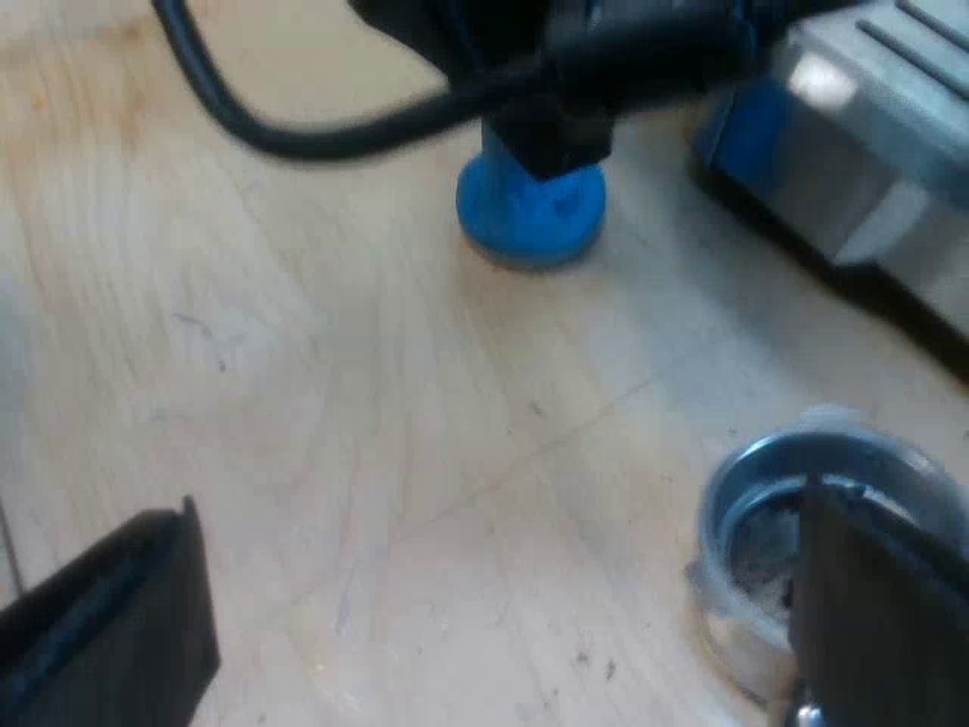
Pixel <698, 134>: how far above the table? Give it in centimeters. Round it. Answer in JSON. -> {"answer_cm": 2}
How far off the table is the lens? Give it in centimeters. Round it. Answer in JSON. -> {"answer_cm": 23}
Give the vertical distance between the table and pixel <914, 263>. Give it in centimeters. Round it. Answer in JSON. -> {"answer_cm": 3}
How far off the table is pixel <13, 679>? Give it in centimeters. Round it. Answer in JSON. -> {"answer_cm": 16}
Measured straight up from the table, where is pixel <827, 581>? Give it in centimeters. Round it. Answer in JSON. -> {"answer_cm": 13}
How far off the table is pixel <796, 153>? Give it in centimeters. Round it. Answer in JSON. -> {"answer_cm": 4}
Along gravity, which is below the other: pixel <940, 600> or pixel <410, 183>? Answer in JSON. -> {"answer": "pixel <410, 183>"}
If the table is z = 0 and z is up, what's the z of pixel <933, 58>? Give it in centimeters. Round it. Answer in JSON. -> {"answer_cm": 6}
